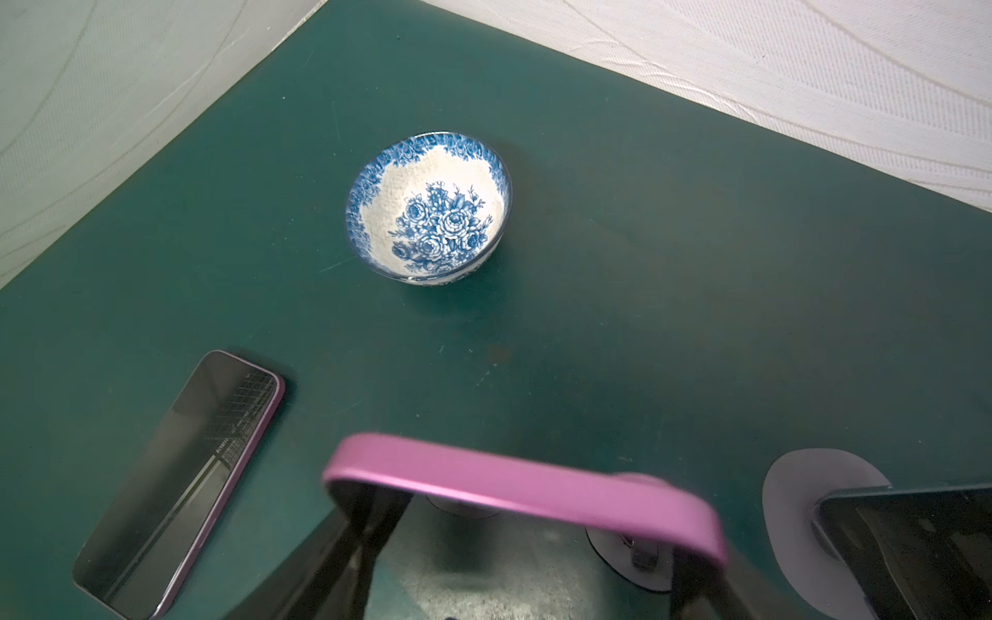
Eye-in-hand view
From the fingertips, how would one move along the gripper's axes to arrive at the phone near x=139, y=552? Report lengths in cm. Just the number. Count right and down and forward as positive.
-23.6, 14.6, 7.0
